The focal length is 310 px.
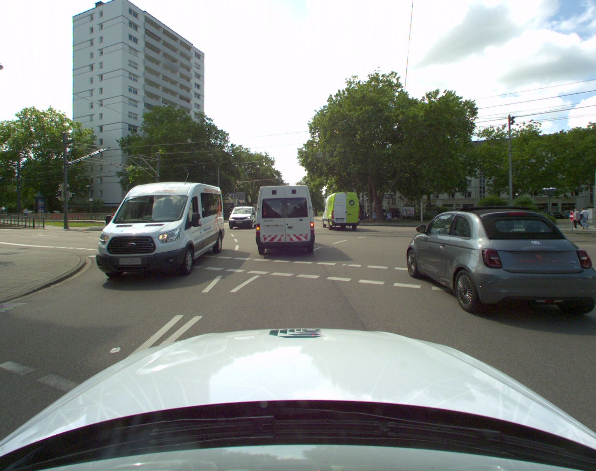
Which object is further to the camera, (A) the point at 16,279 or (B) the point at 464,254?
(A) the point at 16,279

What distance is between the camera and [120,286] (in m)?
6.73

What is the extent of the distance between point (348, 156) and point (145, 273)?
30.9 metres

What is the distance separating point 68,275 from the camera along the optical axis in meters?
7.83

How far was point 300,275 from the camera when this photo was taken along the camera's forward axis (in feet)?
24.1

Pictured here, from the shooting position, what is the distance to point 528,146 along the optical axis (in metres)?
52.6

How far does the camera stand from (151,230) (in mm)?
7255

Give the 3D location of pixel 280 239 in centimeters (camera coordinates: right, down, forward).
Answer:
(-57, 10, 1019)

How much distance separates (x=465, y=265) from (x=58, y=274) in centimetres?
883

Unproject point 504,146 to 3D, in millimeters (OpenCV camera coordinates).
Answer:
(39355, -16824, 59595)

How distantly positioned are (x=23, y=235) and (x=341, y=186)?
4692 centimetres

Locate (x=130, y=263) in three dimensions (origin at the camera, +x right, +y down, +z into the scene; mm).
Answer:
(-3821, 626, 7146)

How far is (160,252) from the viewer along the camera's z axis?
723cm

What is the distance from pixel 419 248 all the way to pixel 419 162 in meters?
34.4

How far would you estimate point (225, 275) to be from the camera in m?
7.60

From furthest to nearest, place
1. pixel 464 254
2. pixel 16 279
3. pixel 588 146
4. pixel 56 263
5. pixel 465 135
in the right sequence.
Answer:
1. pixel 588 146
2. pixel 465 135
3. pixel 56 263
4. pixel 16 279
5. pixel 464 254

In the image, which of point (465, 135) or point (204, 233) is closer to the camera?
point (204, 233)

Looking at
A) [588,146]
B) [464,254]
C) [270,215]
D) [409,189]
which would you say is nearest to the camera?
[464,254]

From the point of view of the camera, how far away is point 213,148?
194ft

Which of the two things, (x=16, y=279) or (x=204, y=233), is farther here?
(x=204, y=233)

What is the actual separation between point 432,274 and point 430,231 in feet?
2.71

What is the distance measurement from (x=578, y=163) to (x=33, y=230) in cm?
7440

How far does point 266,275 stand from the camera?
24.4 ft
